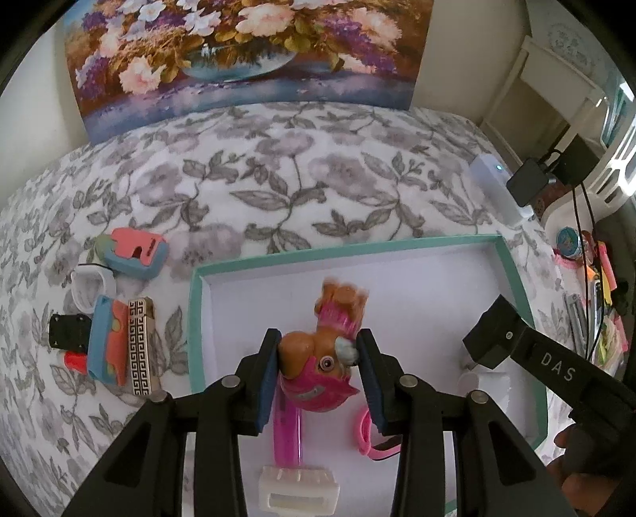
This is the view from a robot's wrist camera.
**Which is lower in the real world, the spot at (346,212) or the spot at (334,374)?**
spot at (346,212)

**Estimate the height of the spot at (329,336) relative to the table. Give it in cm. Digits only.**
7.1

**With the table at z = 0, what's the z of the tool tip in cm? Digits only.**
5.0

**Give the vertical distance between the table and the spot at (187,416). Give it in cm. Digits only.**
10.5

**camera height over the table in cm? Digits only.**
18.3

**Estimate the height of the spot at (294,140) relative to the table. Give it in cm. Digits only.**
0.0

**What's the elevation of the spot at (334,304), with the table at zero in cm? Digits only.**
6.6

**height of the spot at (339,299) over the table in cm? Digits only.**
6.9

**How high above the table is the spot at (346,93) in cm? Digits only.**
1.8

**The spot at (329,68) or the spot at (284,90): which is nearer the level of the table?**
spot at (284,90)

